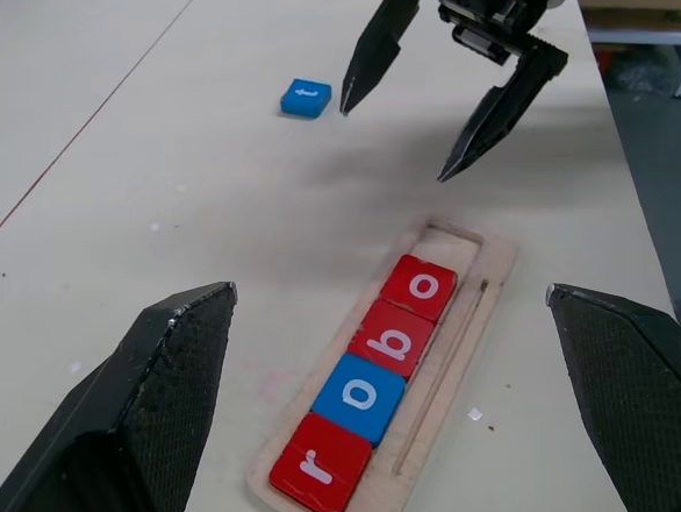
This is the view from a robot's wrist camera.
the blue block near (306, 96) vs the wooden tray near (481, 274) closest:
The wooden tray
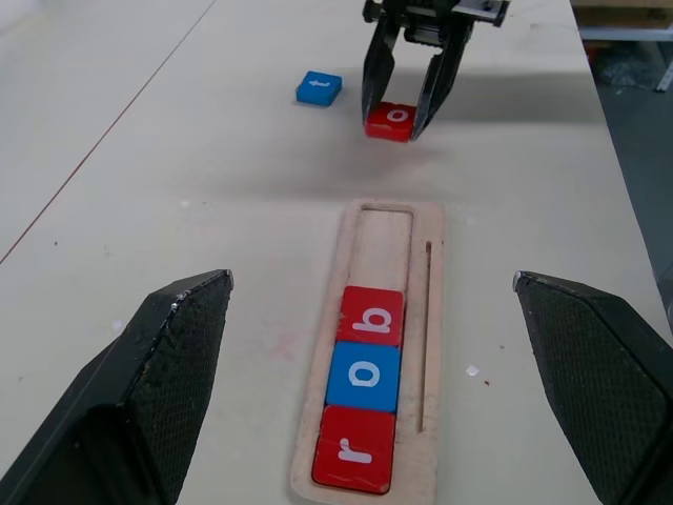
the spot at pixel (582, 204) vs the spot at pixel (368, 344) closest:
The spot at pixel (368, 344)
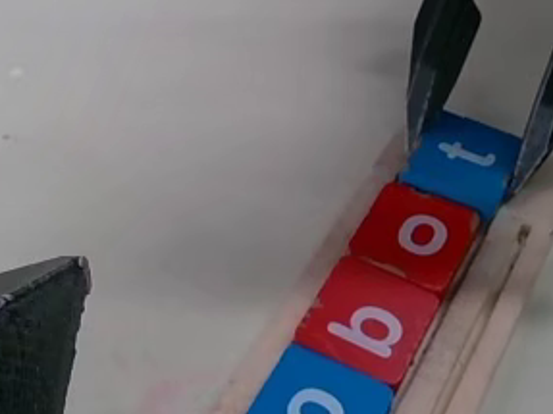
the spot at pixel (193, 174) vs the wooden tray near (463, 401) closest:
The wooden tray near (463, 401)
